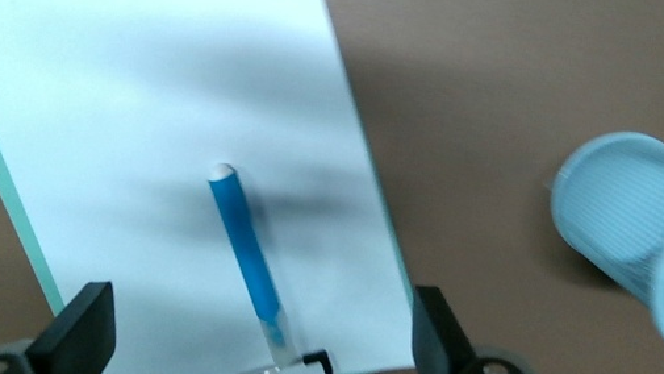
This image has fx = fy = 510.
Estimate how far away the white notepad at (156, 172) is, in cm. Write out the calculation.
Physical span: about 22.1 cm
Edges: (10, 216), (356, 114)
Apparent span = sqrt((356 - 10)^2 + (216 - 114)^2) = 361 px
Distance = focal length * physical span / apparent span = 510 * 22.1 / 361 = 31.2 cm
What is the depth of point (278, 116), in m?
0.299
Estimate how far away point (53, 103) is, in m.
0.299
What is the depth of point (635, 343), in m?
0.328
